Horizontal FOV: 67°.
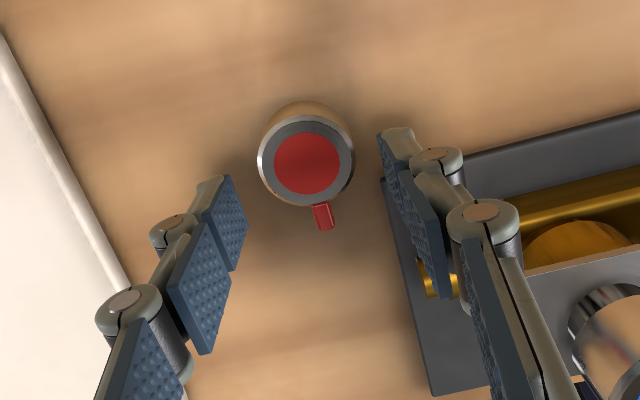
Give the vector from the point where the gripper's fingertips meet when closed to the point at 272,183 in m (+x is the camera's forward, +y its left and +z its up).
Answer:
(0.036, 0.017, 0.008)

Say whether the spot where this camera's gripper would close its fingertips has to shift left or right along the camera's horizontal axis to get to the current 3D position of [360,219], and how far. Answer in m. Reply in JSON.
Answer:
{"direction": "right", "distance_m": 0.024}

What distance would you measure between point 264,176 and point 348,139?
0.039m

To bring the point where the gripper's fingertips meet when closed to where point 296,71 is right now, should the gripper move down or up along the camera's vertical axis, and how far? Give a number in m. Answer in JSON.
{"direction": "up", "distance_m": 0.058}

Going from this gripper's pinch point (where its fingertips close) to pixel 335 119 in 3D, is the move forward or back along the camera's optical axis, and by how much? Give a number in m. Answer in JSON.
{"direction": "forward", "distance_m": 0.033}

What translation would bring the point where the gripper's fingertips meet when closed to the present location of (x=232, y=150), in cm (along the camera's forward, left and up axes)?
(5.6, 3.8, 2.5)

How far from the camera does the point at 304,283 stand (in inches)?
10.26

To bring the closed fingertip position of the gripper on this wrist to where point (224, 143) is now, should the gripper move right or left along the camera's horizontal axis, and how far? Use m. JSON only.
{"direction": "left", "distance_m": 0.041}

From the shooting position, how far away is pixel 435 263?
0.120 m

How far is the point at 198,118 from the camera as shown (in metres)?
0.219

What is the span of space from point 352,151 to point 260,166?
0.039 m

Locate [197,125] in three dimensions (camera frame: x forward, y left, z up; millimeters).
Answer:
(220, 56, 34)

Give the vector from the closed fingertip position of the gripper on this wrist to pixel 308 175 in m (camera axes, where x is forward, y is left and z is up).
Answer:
(0.034, 0.001, 0.012)

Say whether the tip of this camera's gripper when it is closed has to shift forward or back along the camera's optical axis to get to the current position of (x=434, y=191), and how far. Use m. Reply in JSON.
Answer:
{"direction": "back", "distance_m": 0.043}

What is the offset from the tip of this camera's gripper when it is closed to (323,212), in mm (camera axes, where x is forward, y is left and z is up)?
(42, -5, -4)

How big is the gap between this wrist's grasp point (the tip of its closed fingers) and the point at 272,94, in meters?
0.069

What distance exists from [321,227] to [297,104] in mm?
56

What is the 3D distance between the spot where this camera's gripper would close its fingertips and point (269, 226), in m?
0.079

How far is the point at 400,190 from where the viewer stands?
0.155m

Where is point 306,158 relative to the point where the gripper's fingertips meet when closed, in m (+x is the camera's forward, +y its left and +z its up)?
(0.031, 0.002, 0.019)
